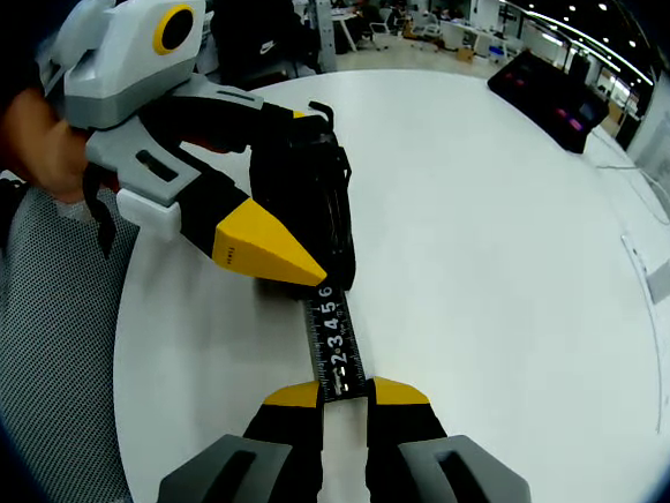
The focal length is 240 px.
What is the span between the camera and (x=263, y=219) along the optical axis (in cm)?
10.3

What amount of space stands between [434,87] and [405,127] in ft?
0.559

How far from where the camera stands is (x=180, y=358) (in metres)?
0.139

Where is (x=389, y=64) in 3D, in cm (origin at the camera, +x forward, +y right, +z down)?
(222.4, 60.9, -223.6)

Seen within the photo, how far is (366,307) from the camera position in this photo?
147mm

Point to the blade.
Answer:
[335, 352]

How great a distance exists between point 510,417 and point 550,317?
7.9 cm

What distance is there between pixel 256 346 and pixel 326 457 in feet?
0.267

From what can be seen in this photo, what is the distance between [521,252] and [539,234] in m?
0.034

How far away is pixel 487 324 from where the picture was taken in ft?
0.427

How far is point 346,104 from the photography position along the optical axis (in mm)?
285

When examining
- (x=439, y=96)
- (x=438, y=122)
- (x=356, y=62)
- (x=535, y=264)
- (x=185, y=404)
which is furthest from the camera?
(x=356, y=62)

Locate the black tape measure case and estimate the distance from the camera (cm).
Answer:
[307, 190], 11.2 cm

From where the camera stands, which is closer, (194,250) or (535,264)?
(535,264)

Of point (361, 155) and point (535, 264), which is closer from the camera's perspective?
point (535, 264)

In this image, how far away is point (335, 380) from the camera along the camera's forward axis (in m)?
0.105

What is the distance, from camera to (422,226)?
0.172 metres

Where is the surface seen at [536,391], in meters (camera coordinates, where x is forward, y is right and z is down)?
(0.100, 0.133, 0.092)

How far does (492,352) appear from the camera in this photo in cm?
12.1
